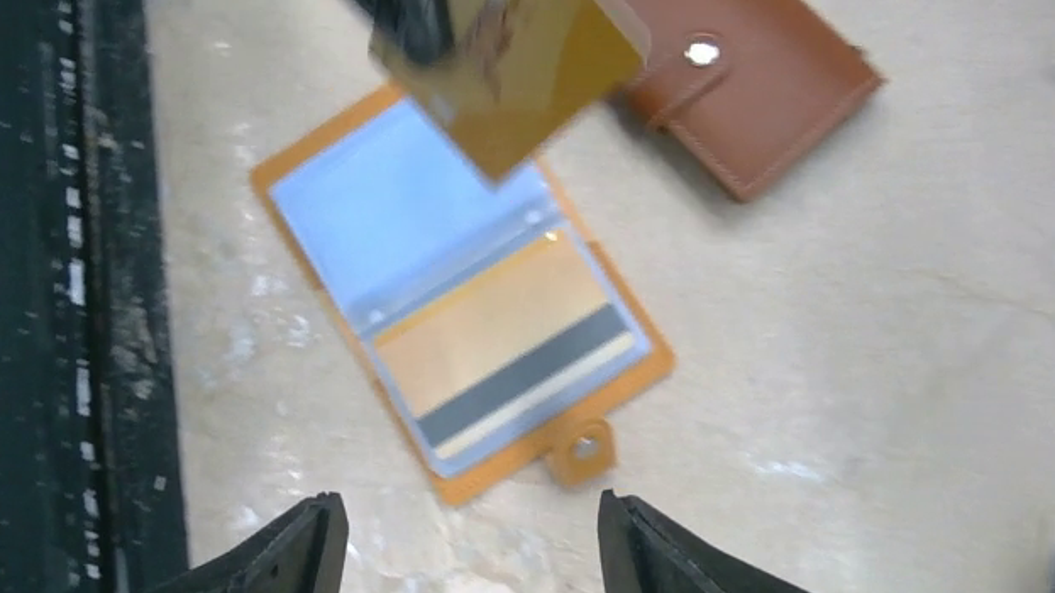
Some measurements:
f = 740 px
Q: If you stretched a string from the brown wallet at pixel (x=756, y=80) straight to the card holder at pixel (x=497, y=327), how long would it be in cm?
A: Around 13.4 cm.
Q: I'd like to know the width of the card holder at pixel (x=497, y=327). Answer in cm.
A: Around 10.1 cm.
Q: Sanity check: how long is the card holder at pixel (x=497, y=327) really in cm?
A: Around 17.4 cm.
